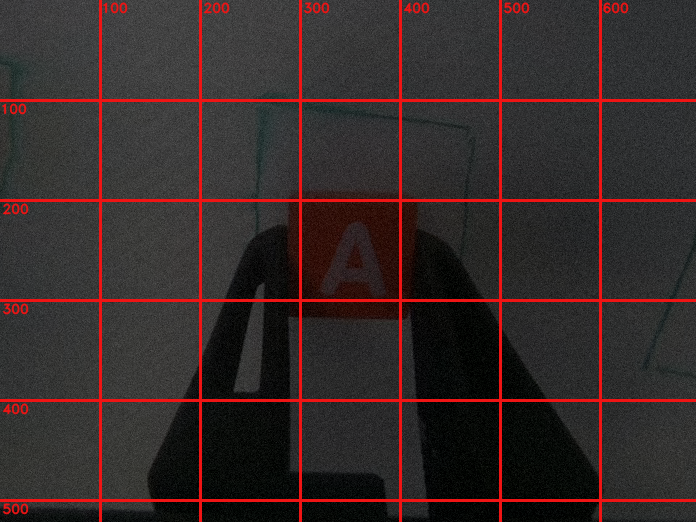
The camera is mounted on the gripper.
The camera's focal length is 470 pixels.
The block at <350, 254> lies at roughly 11.2 cm from the camera.
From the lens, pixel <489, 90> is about 12.3 cm away.
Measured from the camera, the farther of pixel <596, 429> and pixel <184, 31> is pixel <596, 429>.
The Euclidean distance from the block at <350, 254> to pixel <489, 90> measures 5.6 cm.
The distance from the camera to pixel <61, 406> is 14.1 cm.
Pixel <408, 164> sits 12.7 cm from the camera.
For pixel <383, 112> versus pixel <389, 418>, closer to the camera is pixel <383, 112>.
